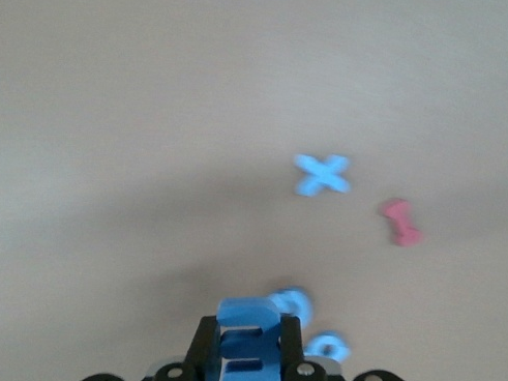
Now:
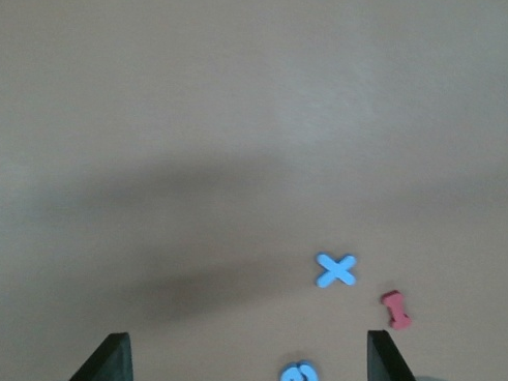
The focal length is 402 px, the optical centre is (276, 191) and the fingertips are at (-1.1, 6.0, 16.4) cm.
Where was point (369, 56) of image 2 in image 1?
out of view
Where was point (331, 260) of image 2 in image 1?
[315, 162]
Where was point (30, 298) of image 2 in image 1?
out of view
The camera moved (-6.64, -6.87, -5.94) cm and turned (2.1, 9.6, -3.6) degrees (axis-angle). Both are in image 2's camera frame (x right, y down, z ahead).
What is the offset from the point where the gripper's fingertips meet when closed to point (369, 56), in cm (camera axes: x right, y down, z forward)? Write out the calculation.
Match in image 1: out of view, so can't triangulate
Depth by eye ≈ 32.9 cm
Right of the camera = (x - centre x) * depth / focal length = (369 - 276) * 32.9 / 402 = 7.6 cm
Down from the camera = (y - centre y) * depth / focal length = (56 - 191) * 32.9 / 402 = -11.0 cm
Offset = (right, down, depth) - fingertips = (7.6, -11.0, 32.9) - (-1.1, 6.0, 16.4) = (8.7, -17.0, 16.5) cm
If I closed now, would that point be between the fingertips? no
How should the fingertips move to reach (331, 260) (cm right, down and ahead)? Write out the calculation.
Match in image 1: (315, 162)
Lens distortion: small
Corrected for the turn = (315, 162) rotated by (-2.1, -9.6, 3.6) degrees = (249, 177)
Parallax in y = 177 - 260 = -83 px
Pixels from centre = 177 - 191 = -14 px
Depth = (focal length * move down - pixels from centre * move ahead) / parallax = (402 * (-6.87) - (-14) * (-5.94)) / (-83) = (-2761.74 - 83.16) / (-83) = -2844.9 / (-83) = 34.3 cm
Right of the camera ≈ 4.6 cm
Down from the camera ≈ 6.0 cm
Offset = (right, down, depth) - fingertips = (4.6, 6.0, 34.3) - (-1.1, 6.0, 16.4) = (5.7, 0.0, 17.9) cm
If I closed now, would that point be between the fingertips? no
